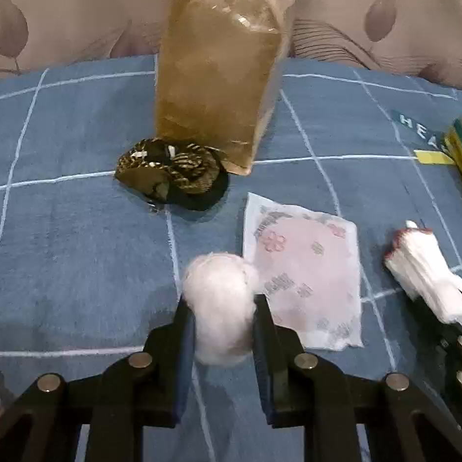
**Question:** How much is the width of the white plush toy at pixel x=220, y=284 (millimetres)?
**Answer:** 24 millimetres.

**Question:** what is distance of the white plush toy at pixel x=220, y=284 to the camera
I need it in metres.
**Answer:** 0.11 metres.

